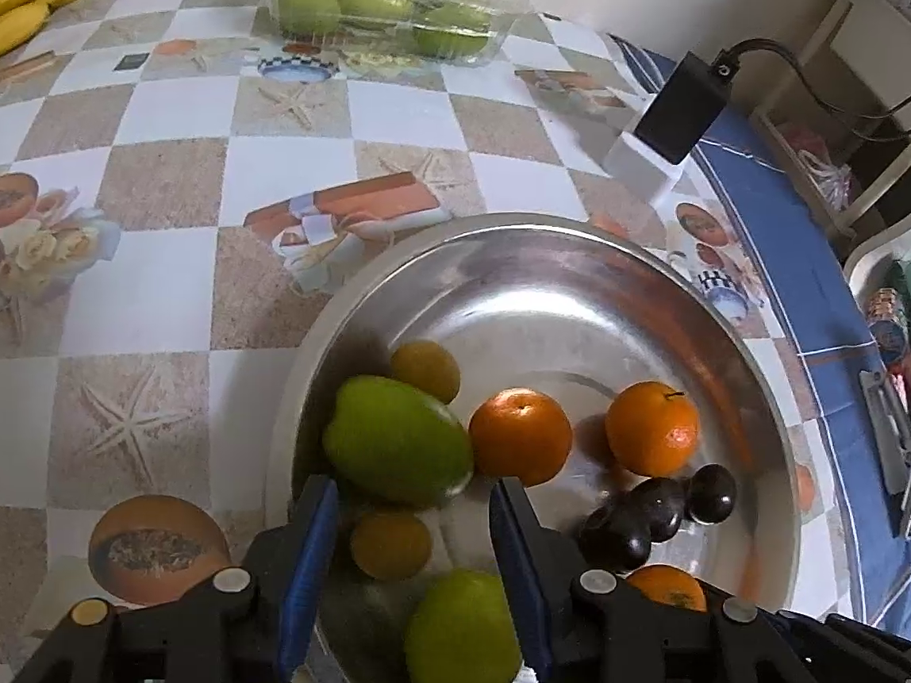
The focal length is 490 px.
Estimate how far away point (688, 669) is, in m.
0.06
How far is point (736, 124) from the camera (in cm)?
42.4
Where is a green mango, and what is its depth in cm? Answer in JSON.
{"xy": [393, 440], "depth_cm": 14.8}
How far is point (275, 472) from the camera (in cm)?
13.5
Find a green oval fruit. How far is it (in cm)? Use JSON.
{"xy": [463, 659], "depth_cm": 11.9}
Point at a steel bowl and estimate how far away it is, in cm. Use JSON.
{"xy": [560, 308], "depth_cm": 22.0}
